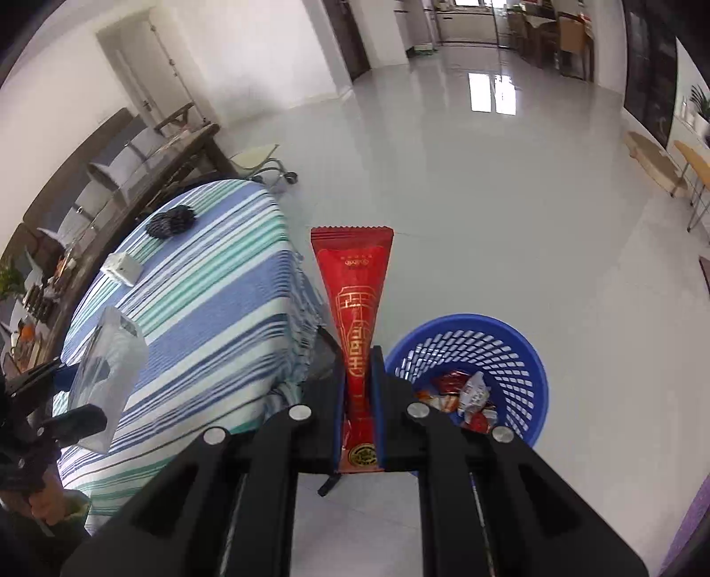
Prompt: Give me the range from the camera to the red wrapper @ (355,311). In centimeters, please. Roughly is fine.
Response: Roughly 12 cm

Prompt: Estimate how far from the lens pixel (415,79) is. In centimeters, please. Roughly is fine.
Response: Roughly 199 cm

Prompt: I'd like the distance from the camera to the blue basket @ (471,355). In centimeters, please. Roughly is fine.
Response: Roughly 46 cm

